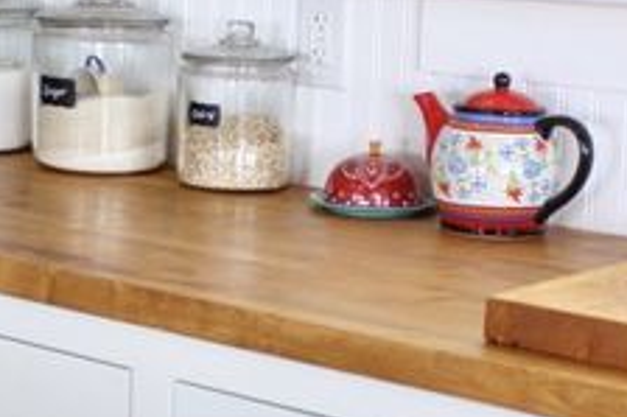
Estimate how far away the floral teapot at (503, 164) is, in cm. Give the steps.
Opposite edges: (425, 154), (594, 154)
True span ≈ 18.1 cm
Span in pixels = 594 - 425 = 169 px
Focal length ≈ 2000 px
Distance = focal length * true span / span in pixels = 2000 * 18.1 / 169 = 214.2 cm
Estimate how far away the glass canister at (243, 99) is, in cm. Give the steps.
Opposite edges: (235, 22), (235, 196)
True span ≈ 21.2 cm
Span in pixels = 196 - 22 = 174 px
Distance = focal length * true span / span in pixels = 2000 * 21.2 / 174 = 243.7 cm
